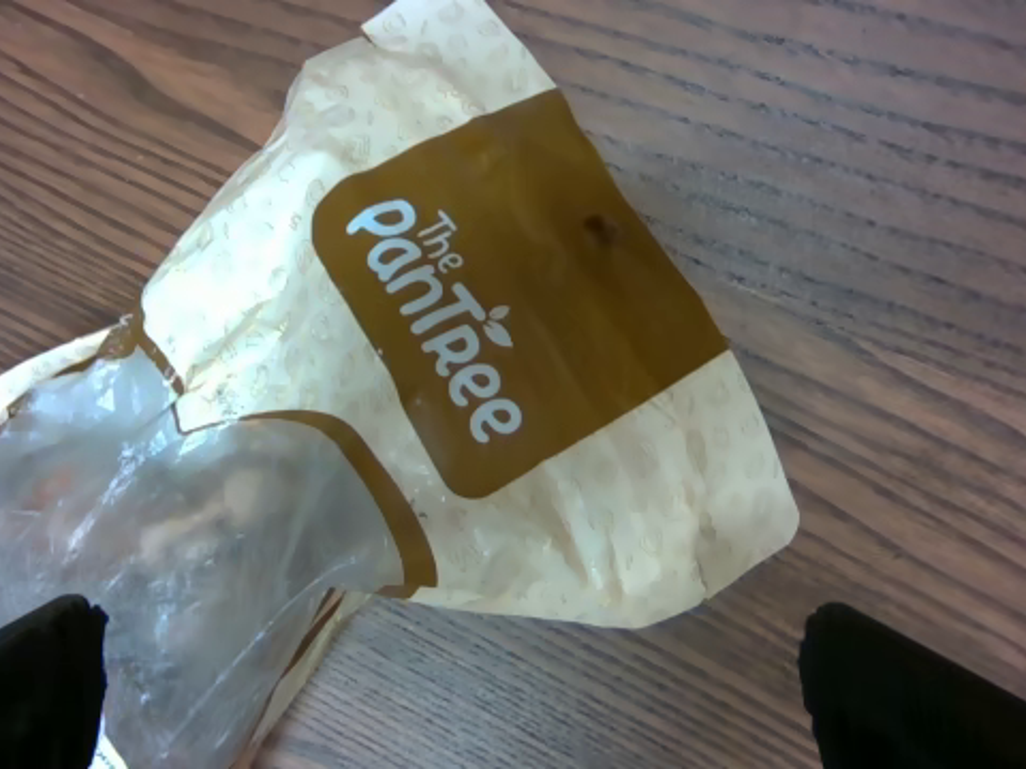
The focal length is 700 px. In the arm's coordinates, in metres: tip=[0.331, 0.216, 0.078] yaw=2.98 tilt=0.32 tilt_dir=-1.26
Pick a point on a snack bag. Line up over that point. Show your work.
Snack bag: at (407, 404)
Spot straight below the gripper: (497, 546)
Error right in the image ≈ -0.016 m
Error up in the image ≈ 0.026 m
Image right, in the arm's axes = (cos(yaw), sin(yaw)) = (cos(2.98), sin(2.98)) = (-0.987, 0.161)
Image up, in the arm's axes = (-sin(yaw), cos(yaw)) = (-0.161, -0.987)
Move = error right × image right + error up × image up = -0.016 × (-0.987, 0.161) + 0.026 × (-0.161, -0.987) = (0.012, -0.028) m
New position = tip + move = (0.331, 0.216) + (0.012, -0.028) = (0.343, 0.188) m
Length of the move = √(0.012² + (-0.028)²) = 0.030 m
Lined up before the move (within 0.02 m)? 0.030 ≥ 0.02, so no
